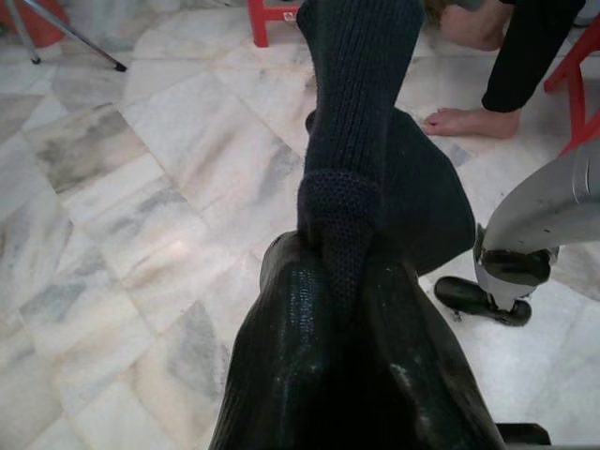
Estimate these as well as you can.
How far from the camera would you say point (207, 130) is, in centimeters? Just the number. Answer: 113.9
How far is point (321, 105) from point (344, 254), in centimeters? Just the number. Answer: 3.2
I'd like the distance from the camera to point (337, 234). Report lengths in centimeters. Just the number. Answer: 6.9
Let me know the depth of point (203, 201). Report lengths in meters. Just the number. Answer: 1.042
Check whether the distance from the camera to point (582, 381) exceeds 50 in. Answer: No
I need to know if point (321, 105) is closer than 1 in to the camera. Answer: No
